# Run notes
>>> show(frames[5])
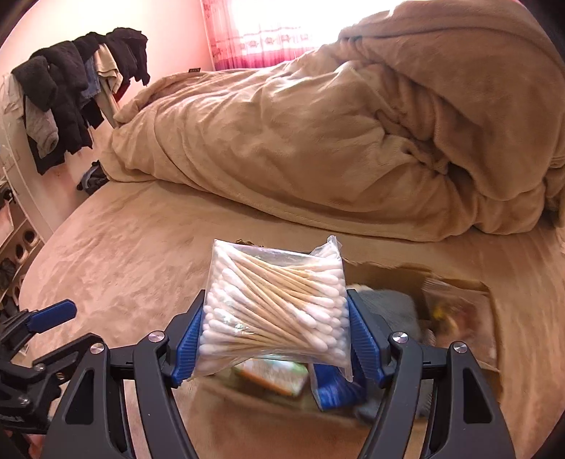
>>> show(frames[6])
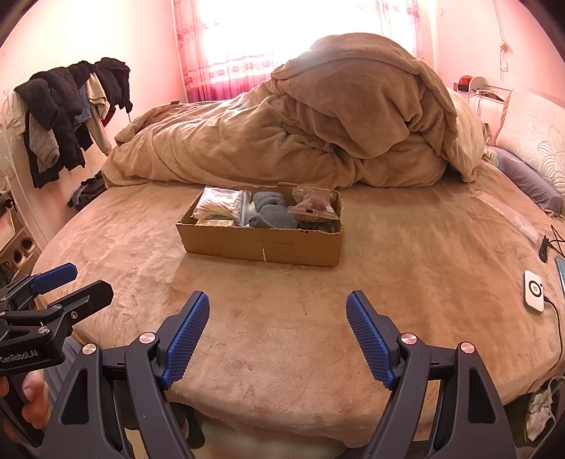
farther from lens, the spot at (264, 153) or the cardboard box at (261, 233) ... the spot at (264, 153)
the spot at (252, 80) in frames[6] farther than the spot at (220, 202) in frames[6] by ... 1956 mm
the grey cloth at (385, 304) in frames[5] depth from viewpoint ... 136 mm
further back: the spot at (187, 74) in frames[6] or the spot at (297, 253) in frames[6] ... the spot at (187, 74) in frames[6]
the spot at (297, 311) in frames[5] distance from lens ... 94 mm
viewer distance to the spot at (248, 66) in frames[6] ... 2190 mm
